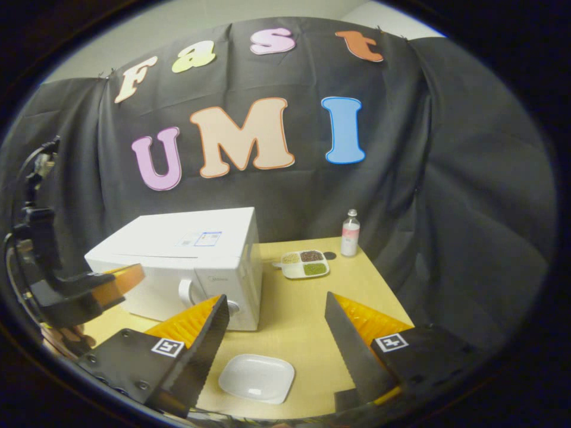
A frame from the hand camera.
Prompt: The divided tray near (305,264) from the spot at pixel (241,323), distance? (in centimeters) Digits only.
Response: 34.5

Prompt: What's the camera's distance to the bottle near (350,233)? (in centimeters) Digits only.
Response: 63.2

Prompt: How far back from the lens is the oven near (190,262)? (in centimeters) Digits only.
Response: 28.9

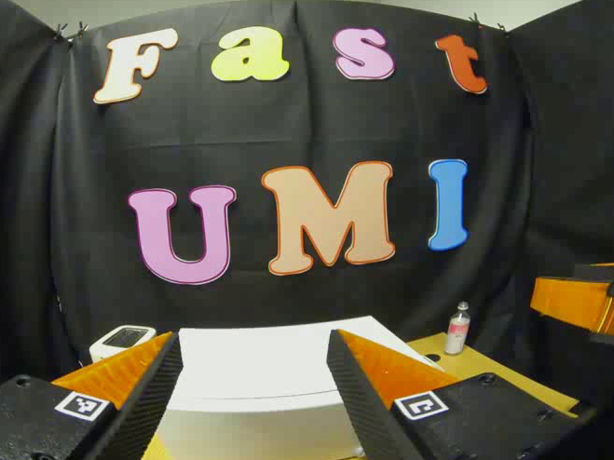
Prompt: The pale label near (457,329) from the white microwave oven near (264,395), distance? (in centimeters) Digits only.
Response: 58.7

Prompt: What's the camera's distance to the spot at pixel (131,355)? (in centimeters) Digits only.
Response: 10.9

Prompt: How far back from the lens is the white microwave oven near (264,395)? (in centimeters) Digits only.
Response: 32.5

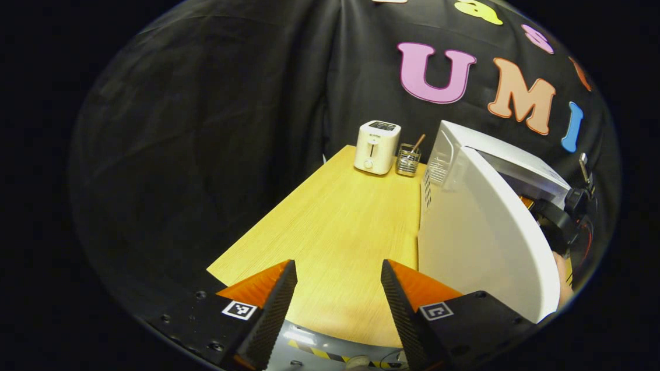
Prompt: The stick near (418,143) from the white toaster near (376,147), distance? (in centimeters) Digits only.
Response: 23.8

Prompt: What's the camera's distance to the white toaster near (376,147)? (in centimeters) Digits only.
Response: 55.8

Prompt: How far back from the lens is the spot at pixel (311,319)? (in centimeters) Digits only.
Response: 21.0

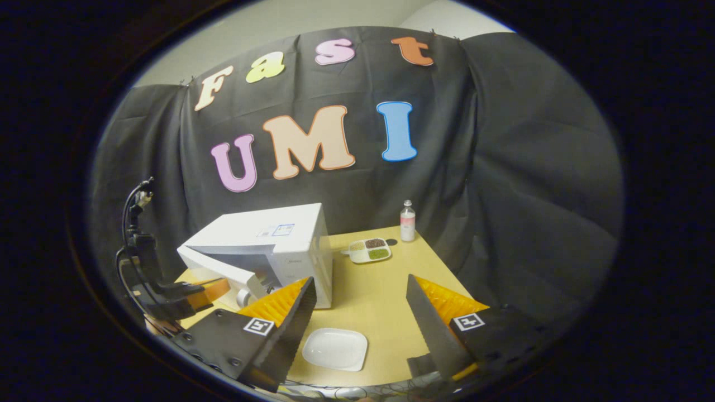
Prompt: The spot at pixel (488,195) from the divided tray near (368,250), distance? (in centimeters) Digits only.
Response: 61.8

Prompt: What's the camera's distance to the table near (385,279)? (in centimeters) Digits only.
Response: 52.5

Prompt: How far back from the lens is the microwave near (268,240)? (in centimeters) Digits only.
Response: 36.5

